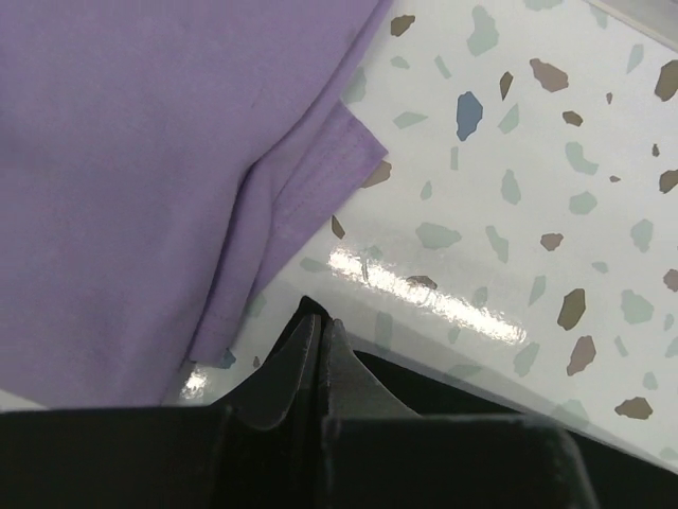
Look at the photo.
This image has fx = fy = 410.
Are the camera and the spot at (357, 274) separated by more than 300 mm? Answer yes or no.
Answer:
No.
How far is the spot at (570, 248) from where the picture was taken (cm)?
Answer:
19.3 cm.
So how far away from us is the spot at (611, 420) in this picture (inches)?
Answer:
7.8 in.
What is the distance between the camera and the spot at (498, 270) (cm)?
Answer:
18.9 cm.
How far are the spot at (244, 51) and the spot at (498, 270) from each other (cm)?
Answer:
14.1 cm.
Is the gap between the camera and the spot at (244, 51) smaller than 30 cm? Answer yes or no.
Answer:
Yes.
